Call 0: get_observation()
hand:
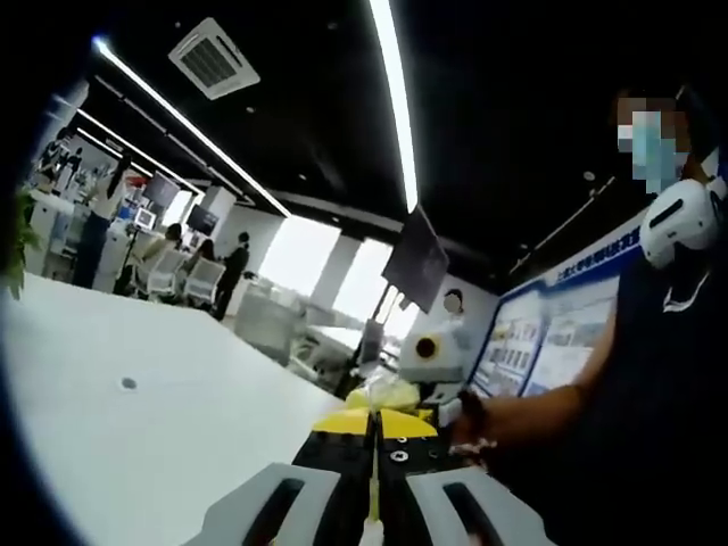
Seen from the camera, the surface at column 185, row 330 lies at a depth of seventy-three centimetres.
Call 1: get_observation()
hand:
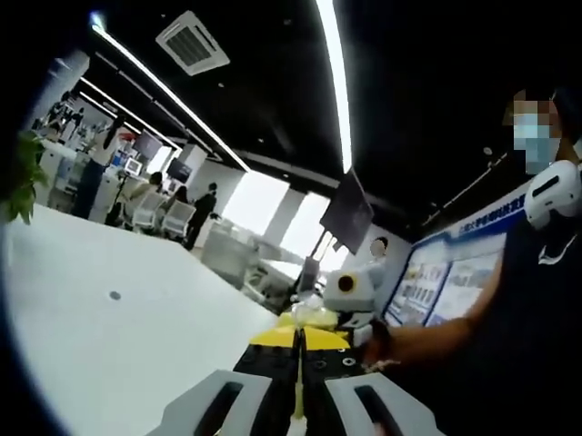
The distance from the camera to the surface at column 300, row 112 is two hundred forty-five centimetres.
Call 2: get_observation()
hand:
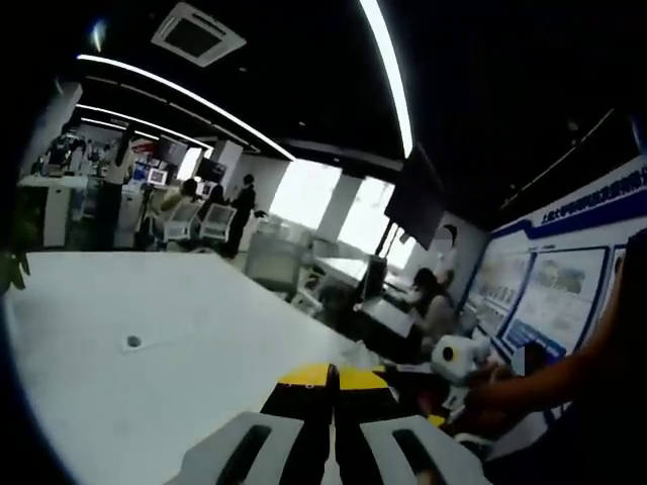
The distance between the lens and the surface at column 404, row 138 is two hundred fourteen centimetres.
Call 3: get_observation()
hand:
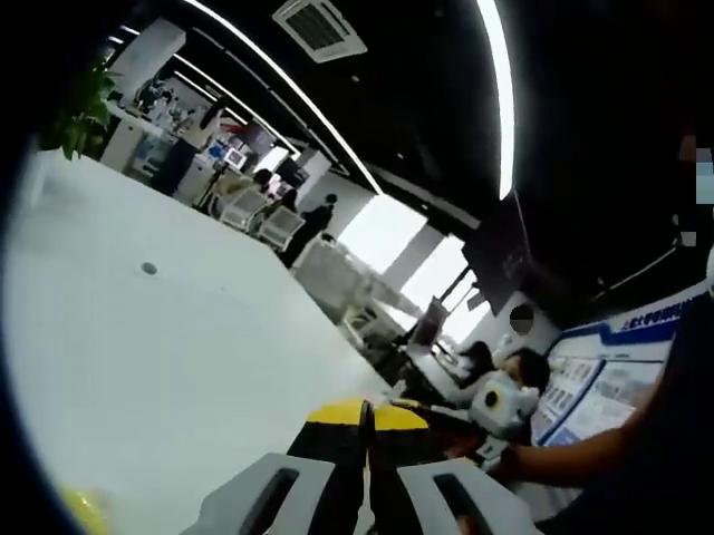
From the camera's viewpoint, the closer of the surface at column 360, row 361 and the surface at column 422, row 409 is the surface at column 422, row 409.
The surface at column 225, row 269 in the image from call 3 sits sixty-two centimetres from the camera.
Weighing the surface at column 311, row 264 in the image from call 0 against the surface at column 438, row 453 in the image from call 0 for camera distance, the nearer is the surface at column 438, row 453 in the image from call 0.
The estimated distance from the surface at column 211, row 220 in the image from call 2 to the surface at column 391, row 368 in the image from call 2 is three hundred eight centimetres.
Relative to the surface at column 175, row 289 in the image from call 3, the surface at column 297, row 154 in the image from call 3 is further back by five hundred nineteen centimetres.
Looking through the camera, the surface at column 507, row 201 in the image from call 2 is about two hundred seventy-three centimetres away.
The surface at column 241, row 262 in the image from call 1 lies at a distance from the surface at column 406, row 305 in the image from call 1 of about two hundred eighty-six centimetres.
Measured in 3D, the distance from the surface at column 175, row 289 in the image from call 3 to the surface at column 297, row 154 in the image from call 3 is six hundred sixty-three centimetres.
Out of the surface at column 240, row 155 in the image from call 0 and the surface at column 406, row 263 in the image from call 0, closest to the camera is the surface at column 406, row 263 in the image from call 0.
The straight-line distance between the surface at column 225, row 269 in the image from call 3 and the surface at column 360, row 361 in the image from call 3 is fifty-four centimetres.
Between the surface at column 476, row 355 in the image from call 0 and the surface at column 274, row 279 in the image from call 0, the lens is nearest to the surface at column 476, row 355 in the image from call 0.
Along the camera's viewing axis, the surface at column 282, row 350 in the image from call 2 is sixty-one centimetres out.
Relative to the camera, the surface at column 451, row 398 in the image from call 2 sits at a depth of twenty-three centimetres.
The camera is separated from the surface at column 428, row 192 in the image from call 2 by ninety-seven centimetres.
